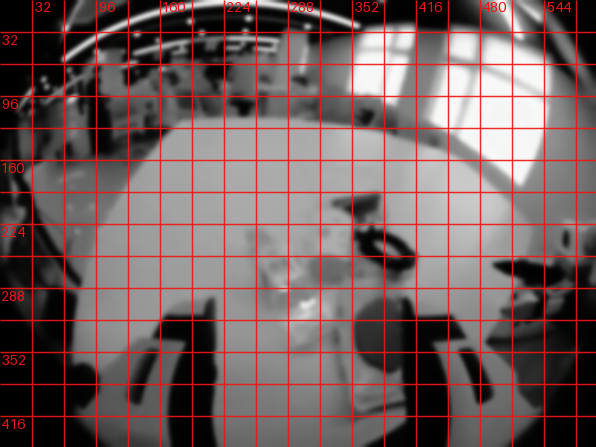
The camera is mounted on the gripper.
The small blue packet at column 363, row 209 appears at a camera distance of 38.4 centimeters.
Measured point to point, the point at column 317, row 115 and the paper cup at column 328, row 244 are 215.1 centimeters apart.
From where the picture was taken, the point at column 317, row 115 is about 203.5 centimeters away.
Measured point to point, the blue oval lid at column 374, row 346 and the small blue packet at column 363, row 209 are 26.0 centimeters apart.
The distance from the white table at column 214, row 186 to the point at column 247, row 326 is 30.5 centimeters.
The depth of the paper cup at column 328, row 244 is 25.9 centimeters.
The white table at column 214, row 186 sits 39.6 centimeters from the camera.
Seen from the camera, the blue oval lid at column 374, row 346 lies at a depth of 19.6 centimeters.
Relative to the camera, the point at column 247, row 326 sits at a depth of 20.2 centimeters.
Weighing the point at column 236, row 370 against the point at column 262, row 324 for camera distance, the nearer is the point at column 236, row 370.
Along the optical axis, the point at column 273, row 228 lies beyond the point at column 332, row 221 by 5.0 centimeters.
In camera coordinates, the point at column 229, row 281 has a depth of 24.2 centimeters.
